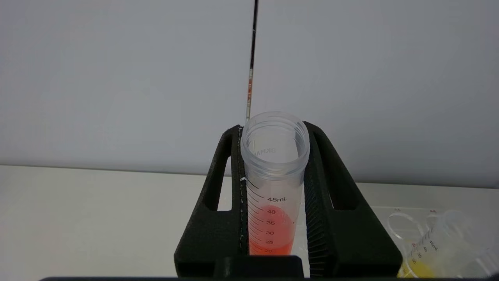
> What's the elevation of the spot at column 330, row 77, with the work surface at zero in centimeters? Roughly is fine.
Its height is 15 centimeters.
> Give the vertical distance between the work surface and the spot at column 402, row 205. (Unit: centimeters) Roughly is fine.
Its height is 0 centimeters.
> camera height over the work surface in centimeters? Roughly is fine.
It's 27 centimeters up.
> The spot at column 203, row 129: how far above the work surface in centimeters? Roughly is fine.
Its height is 7 centimeters.
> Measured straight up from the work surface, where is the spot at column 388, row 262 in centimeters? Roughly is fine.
Its height is 20 centimeters.
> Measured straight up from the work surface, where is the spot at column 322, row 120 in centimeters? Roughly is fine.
Its height is 10 centimeters.
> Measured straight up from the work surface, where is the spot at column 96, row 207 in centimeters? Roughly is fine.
It's 0 centimeters up.
